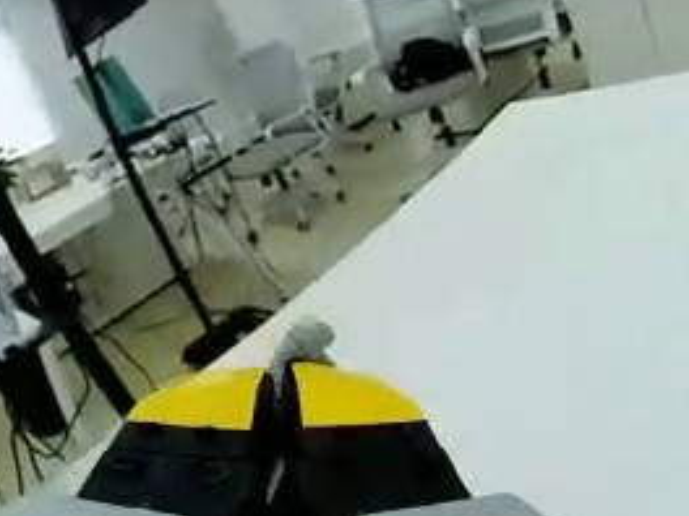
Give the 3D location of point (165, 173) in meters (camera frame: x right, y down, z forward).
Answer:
(-0.713, -0.328, 2.110)

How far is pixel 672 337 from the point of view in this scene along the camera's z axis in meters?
0.36

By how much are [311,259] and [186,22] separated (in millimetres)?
2967

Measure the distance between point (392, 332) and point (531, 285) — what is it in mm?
137

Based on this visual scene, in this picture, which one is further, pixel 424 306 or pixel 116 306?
pixel 116 306

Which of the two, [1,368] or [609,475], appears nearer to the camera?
[609,475]

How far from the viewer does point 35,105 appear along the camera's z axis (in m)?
3.92

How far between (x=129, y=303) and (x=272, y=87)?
1592mm

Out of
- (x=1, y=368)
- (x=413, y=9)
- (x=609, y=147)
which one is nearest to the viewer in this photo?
(x=1, y=368)

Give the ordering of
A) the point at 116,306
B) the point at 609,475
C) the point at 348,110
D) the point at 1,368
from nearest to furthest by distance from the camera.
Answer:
the point at 609,475 → the point at 1,368 → the point at 116,306 → the point at 348,110

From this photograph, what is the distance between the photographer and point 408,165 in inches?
124.39

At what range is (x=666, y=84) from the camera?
0.71 meters

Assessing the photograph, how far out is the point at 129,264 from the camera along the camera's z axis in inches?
116.63

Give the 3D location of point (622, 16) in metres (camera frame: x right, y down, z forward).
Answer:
(1.285, -0.974, 2.074)

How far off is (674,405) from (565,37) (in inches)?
95.05

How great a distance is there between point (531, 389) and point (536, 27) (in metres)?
2.43

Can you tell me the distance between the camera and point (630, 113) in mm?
704

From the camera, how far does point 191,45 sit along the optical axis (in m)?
4.42

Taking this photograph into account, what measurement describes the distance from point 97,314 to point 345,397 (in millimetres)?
3155

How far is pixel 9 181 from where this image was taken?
250.8 centimetres

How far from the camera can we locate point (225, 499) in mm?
74

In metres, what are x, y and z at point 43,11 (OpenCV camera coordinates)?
(-2.569, -2.024, 3.850)

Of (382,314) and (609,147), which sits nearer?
(382,314)
